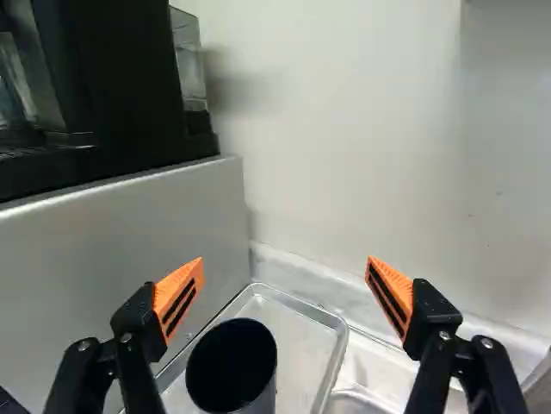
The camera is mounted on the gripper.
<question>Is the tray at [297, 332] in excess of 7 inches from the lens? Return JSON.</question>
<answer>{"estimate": true}</answer>
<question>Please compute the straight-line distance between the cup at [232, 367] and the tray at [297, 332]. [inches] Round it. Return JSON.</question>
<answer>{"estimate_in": 7}</answer>
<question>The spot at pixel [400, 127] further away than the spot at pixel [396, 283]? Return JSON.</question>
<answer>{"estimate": true}</answer>
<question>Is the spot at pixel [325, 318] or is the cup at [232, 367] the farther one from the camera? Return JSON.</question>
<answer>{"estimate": "spot at pixel [325, 318]"}</answer>
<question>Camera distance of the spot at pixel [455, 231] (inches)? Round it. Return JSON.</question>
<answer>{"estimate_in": 12}</answer>
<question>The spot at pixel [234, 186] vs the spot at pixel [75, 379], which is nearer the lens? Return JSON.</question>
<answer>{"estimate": "spot at pixel [75, 379]"}</answer>
